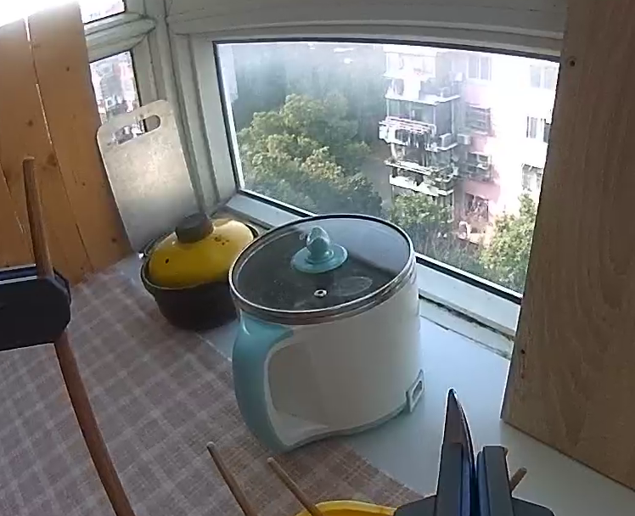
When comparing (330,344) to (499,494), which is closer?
(499,494)

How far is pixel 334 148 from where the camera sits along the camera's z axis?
0.730m

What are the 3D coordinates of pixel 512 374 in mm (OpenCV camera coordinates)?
(172, 104, 435)

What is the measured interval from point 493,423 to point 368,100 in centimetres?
41.3

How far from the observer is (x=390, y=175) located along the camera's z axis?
0.665 metres

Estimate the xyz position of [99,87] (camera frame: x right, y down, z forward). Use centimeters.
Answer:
(-39.5, -29.7, 82.9)

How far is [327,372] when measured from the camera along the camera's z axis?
0.430 m

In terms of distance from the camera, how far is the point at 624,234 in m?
0.318

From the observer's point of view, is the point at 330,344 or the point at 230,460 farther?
the point at 230,460

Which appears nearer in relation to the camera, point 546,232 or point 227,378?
point 546,232

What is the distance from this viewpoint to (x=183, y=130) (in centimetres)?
90.3

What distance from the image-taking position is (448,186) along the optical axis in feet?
1.953

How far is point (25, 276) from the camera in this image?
141mm

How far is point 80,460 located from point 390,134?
525mm

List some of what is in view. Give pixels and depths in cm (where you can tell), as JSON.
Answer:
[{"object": "yellow-lidded casserole", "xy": [197, 275], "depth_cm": 62.6}, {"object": "checked cloth", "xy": [17, 496]}, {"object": "white electric pot", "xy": [331, 351], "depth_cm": 42.1}]

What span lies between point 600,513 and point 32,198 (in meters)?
0.442

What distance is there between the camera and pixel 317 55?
2.222ft

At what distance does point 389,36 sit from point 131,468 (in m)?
0.518
